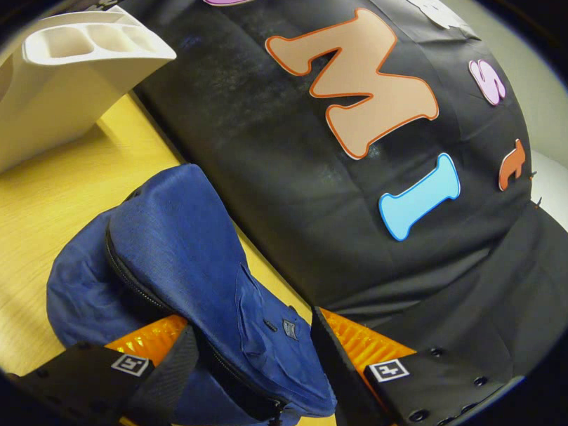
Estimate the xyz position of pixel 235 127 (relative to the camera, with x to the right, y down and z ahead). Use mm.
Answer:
(-99, -205, 435)

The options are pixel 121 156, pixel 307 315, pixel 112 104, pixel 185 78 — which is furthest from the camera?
pixel 307 315

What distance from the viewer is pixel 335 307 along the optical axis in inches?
26.97

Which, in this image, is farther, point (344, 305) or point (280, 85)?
point (344, 305)

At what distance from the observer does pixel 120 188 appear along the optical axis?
0.25m

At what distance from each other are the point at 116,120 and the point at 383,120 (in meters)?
0.55

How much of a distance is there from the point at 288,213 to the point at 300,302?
0.32 meters

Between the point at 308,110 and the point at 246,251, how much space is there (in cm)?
38.5

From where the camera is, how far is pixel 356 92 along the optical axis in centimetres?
39.4

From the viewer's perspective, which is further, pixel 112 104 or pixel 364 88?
pixel 364 88

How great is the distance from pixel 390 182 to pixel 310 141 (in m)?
0.23

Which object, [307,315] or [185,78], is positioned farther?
[307,315]

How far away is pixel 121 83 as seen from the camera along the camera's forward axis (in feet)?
0.53

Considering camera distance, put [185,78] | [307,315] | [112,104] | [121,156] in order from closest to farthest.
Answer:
[112,104] → [121,156] → [185,78] → [307,315]

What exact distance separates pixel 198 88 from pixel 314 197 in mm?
382

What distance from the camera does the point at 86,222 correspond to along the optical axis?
169 millimetres

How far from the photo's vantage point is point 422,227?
563mm

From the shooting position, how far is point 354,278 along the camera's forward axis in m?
0.62

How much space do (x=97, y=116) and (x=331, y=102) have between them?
42.3cm

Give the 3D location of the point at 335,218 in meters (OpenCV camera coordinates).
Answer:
(0.126, 0.015, 0.533)

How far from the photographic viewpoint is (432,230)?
1.875ft

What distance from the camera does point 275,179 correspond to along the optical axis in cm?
48.8

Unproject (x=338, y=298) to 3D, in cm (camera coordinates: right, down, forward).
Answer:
(17.7, 31.0, 66.2)
